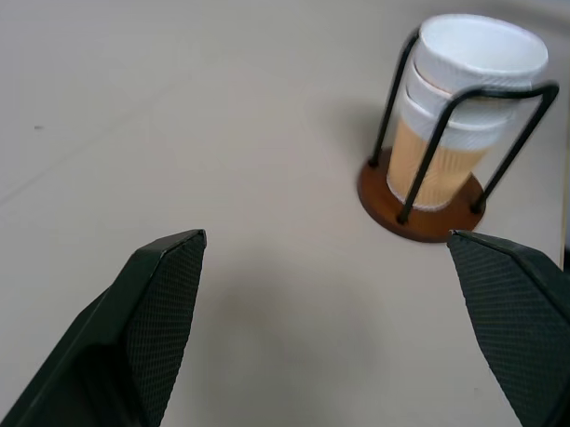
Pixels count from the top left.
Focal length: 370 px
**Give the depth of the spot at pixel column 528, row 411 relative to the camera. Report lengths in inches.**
about 2.7 inches

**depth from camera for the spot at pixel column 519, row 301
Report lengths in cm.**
about 7.2 centimeters

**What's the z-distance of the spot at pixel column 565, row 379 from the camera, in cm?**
about 6.0 centimeters

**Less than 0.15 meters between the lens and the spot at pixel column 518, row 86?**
no

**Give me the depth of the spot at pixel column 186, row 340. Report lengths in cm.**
about 8.8 centimeters

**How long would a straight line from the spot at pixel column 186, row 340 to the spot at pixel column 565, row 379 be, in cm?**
about 7.6 centimeters

